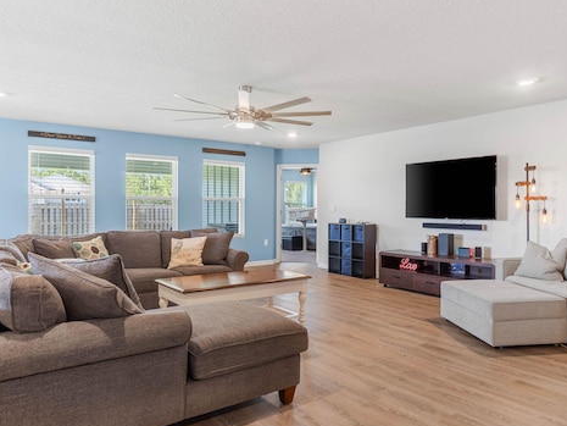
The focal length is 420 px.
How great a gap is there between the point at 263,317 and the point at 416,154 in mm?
4677

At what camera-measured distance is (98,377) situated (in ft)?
6.55

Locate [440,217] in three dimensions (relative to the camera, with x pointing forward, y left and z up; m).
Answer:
(5.89, -2.28, -0.07)

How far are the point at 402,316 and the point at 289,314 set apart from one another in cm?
124

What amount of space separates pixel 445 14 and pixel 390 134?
168 inches

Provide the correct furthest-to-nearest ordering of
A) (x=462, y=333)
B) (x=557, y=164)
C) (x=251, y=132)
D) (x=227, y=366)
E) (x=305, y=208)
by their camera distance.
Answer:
(x=305, y=208) → (x=251, y=132) → (x=557, y=164) → (x=462, y=333) → (x=227, y=366)

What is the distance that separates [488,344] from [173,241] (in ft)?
12.7

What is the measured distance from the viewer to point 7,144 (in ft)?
20.7

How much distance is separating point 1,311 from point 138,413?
0.77 metres

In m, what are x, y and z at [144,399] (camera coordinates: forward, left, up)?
(2.11, 0.67, -0.91)

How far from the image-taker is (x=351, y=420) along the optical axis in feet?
7.69

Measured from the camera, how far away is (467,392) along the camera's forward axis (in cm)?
264

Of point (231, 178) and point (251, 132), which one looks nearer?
point (251, 132)

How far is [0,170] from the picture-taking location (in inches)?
247

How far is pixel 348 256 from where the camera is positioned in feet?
23.7

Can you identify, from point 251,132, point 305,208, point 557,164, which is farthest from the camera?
point 305,208

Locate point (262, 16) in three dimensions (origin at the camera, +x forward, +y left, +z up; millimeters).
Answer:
(2756, 132, 1299)

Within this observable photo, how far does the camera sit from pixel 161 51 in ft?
11.3

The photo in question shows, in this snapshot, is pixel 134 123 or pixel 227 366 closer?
pixel 227 366

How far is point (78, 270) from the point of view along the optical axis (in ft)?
7.58

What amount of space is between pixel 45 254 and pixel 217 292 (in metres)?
2.34

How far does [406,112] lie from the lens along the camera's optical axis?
5.43 meters
